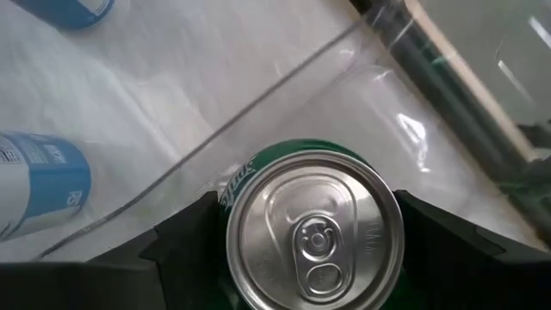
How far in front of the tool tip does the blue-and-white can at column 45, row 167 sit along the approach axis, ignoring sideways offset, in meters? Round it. Roughly 0.05 m.
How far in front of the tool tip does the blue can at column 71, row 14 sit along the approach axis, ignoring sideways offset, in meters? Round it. Roughly 0.12 m.
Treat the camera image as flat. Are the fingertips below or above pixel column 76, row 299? Above.
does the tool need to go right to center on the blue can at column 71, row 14 No.
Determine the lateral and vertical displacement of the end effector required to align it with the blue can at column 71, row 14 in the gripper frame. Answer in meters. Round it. 0.16 m to the left / 0.08 m up.
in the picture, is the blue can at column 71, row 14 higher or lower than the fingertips Higher.
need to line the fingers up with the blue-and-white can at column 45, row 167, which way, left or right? Left.
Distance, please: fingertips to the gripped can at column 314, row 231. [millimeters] Roughly 28 mm.
